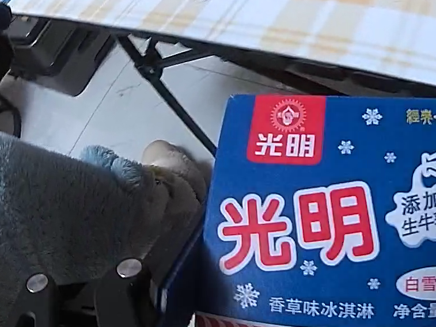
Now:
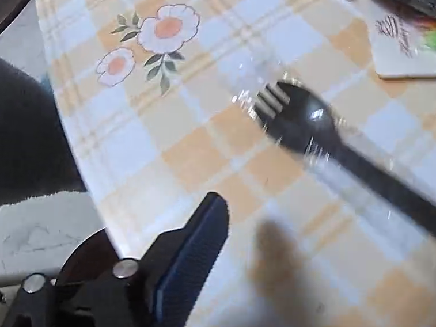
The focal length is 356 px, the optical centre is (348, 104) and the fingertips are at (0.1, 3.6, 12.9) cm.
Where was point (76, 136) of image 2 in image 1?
[205, 32]
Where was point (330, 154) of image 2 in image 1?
out of view
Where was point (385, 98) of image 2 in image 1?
out of view
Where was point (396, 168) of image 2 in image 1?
out of view
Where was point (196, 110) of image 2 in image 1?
out of view
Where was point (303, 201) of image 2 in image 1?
out of view
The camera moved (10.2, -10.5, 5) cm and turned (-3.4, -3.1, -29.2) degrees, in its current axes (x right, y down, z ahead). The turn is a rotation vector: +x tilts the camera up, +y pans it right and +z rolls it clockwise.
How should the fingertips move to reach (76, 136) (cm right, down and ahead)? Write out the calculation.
In image 1: (205, 32)
Lens distortion: too large to triangulate
Depth by eye ≈ 14.7 cm
Right of the camera ≈ -14.4 cm
Down from the camera ≈ 1.7 cm
Offset = (right, down, depth) - fingertips = (-14.4, 1.7, 14.7) - (0.1, 3.6, 12.9) = (-14.5, -1.9, 1.8) cm
Between the fingers? no
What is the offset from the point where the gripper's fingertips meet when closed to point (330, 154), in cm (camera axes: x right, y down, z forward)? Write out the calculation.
In image 1: out of view, so can't triangulate
Depth by eye ≈ 15.6 cm
Right of the camera = (x - centre x) · depth / focal length = (330 - 348) · 15.6 / 356 = -0.8 cm
Down from the camera = (y - centre y) · depth / focal length = (154 - 104) · 15.6 / 356 = 2.2 cm
Offset = (right, down, depth) - fingertips = (-0.8, 2.2, 15.6) - (0.1, 3.6, 12.9) = (-0.9, -1.4, 2.7) cm
Between the fingers? no
